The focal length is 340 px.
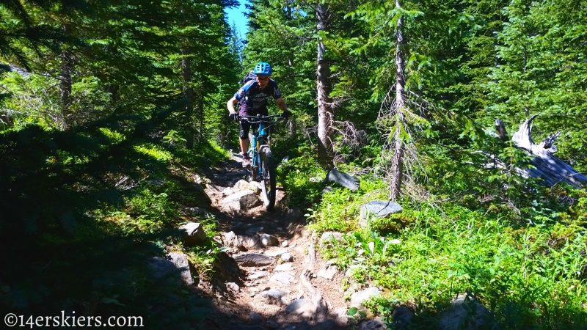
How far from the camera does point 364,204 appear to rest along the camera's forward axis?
5859 millimetres

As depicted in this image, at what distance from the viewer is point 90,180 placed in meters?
2.30

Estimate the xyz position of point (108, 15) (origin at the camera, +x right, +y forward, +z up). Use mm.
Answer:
(-2860, 5281, 2326)

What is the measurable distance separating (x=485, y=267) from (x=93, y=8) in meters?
4.87

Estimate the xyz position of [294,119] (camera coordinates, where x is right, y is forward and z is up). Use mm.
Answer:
(45, 13961, 1849)

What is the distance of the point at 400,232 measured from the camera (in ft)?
17.4

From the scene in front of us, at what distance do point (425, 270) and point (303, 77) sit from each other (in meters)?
12.3

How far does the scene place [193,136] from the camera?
14.3 m

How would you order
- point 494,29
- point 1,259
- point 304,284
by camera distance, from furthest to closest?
point 494,29 → point 304,284 → point 1,259

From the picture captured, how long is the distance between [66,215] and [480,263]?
445cm

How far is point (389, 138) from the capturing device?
5.65 m

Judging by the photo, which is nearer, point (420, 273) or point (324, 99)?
point (420, 273)

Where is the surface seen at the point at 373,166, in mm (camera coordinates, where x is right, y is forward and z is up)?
(1631, 6918, -22)

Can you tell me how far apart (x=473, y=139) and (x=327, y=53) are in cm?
370

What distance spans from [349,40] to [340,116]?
3.66 meters

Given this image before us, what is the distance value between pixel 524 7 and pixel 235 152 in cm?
1974

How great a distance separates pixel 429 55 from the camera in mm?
5906

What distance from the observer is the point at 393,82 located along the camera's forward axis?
20.7 feet

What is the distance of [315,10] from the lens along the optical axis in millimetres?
10109

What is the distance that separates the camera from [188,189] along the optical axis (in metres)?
7.51

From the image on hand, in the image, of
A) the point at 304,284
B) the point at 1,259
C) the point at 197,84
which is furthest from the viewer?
the point at 197,84

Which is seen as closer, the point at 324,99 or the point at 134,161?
the point at 134,161

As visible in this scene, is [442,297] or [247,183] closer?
[442,297]
